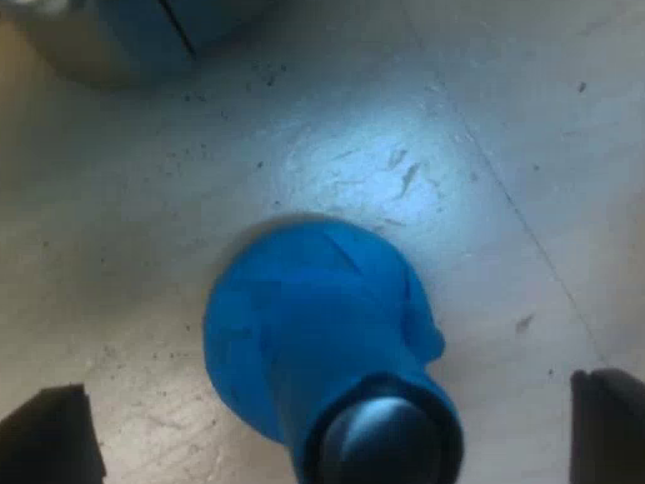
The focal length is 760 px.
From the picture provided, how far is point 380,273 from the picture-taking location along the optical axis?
0.523ft

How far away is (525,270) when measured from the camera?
0.18 m

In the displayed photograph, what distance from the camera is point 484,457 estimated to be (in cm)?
18.5

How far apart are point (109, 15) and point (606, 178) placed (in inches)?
4.67

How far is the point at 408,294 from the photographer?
0.17 m

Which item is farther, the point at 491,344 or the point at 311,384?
the point at 491,344

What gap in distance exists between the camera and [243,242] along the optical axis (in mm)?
169

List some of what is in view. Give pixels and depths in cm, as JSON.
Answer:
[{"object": "blue tamper", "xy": [303, 317], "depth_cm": 13.7}]

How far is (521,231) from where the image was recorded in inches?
7.03

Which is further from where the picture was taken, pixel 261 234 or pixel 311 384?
pixel 261 234

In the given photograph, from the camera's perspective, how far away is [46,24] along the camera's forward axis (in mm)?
117

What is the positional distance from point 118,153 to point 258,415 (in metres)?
0.06

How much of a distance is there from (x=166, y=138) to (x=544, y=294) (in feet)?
0.31

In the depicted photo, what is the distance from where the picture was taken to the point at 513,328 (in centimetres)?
18.1

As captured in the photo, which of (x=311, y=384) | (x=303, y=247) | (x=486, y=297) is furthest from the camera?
(x=486, y=297)

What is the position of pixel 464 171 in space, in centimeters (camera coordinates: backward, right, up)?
(-17.4, 3.2, 1.6)

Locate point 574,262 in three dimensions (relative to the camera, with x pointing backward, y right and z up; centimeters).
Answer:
(-18.2, 6.0, -0.5)
